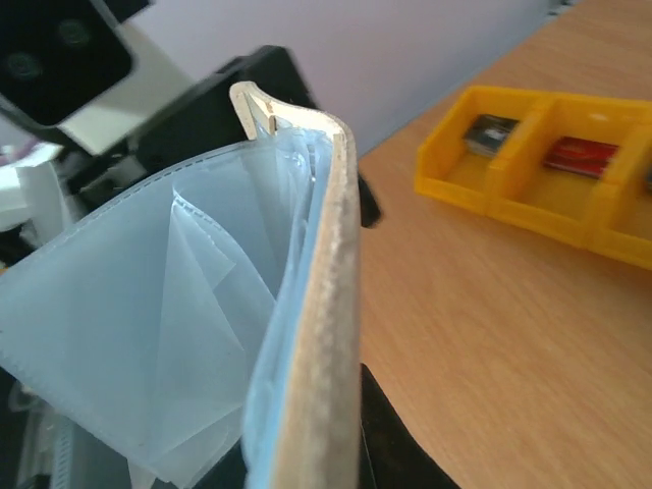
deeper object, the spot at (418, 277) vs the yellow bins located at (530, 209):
spot at (418, 277)
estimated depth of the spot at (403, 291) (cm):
55
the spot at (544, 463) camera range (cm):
38
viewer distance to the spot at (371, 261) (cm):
61
